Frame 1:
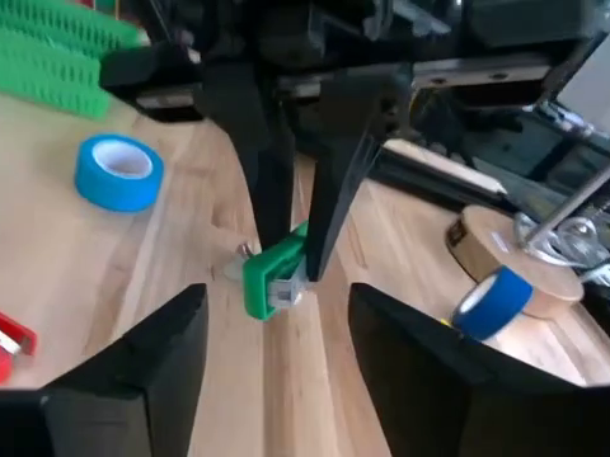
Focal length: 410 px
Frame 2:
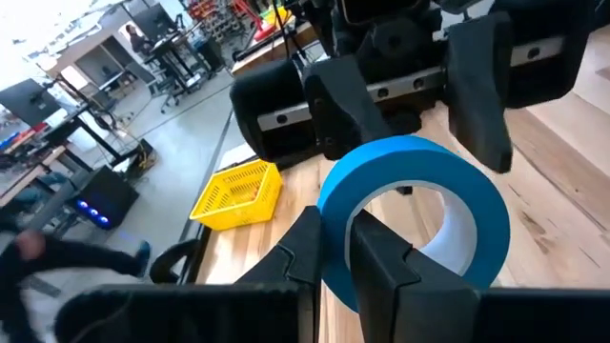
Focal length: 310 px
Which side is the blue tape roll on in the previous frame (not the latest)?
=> Left
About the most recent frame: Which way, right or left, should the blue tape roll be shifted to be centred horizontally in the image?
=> Left
